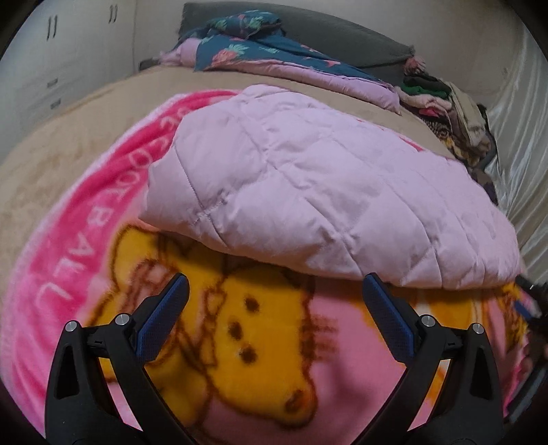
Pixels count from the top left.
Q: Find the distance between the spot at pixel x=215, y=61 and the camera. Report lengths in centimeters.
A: 88.9 cm.
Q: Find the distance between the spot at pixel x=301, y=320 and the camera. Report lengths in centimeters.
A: 16.6 cm.
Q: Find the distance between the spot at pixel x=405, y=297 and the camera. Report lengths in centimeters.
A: 19.0 cm.
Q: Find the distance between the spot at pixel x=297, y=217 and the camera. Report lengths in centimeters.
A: 15.1 cm.
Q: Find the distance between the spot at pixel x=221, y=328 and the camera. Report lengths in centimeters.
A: 15.1 cm.
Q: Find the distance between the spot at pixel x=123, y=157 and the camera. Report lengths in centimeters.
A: 24.8 cm.
